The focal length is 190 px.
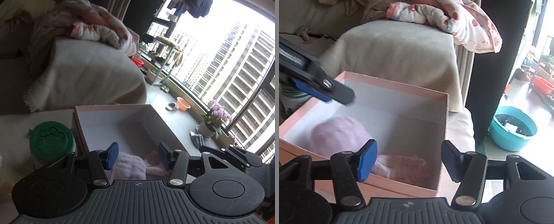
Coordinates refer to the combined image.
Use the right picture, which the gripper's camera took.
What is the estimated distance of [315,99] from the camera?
25.6 centimetres

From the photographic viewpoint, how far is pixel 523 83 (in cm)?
237.3

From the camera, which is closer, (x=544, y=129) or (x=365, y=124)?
(x=365, y=124)

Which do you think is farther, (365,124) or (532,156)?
(532,156)

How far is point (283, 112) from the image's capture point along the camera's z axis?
10.44 inches

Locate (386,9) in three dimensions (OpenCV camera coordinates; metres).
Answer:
(-0.102, -0.344, 0.588)

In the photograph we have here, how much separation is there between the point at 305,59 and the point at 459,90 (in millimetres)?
289

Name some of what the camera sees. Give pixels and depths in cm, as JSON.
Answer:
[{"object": "pink box", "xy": [400, 89], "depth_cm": 33.5}]

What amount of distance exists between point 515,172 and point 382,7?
26.26 inches

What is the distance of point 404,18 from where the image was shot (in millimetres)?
486

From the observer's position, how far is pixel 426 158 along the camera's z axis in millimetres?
286

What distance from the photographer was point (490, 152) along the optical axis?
1.144 meters

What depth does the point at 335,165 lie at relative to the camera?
0.078 m

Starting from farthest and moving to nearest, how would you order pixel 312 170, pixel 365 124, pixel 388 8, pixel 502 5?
pixel 502 5
pixel 388 8
pixel 365 124
pixel 312 170

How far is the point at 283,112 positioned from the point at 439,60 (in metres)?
0.297

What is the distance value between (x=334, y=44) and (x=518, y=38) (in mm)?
840

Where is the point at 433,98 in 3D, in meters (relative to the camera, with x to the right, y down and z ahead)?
(0.030, -0.022, 0.334)

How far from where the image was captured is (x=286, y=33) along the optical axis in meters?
0.945
